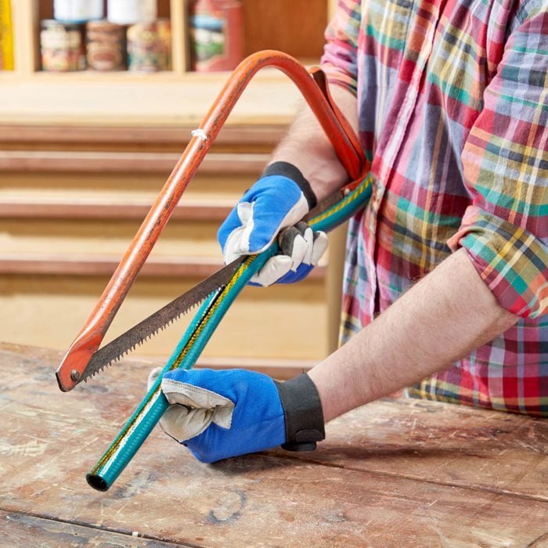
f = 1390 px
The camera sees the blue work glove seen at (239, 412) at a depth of one hundred forty-seven centimetres.
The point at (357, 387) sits one hundred fifty-three centimetres from the camera.
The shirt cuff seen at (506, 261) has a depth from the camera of one hundred forty-seven centimetres.
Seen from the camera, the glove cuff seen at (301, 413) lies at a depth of one hundred fifty centimetres.
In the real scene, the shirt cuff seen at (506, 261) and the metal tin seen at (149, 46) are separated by one hundred sixty-two centimetres, point to point.
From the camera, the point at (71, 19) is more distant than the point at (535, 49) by one hundred fifty centimetres.
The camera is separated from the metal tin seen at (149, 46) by two hundred ninety-four centimetres.
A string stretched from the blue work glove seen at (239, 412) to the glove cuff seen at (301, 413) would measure seven centimetres.
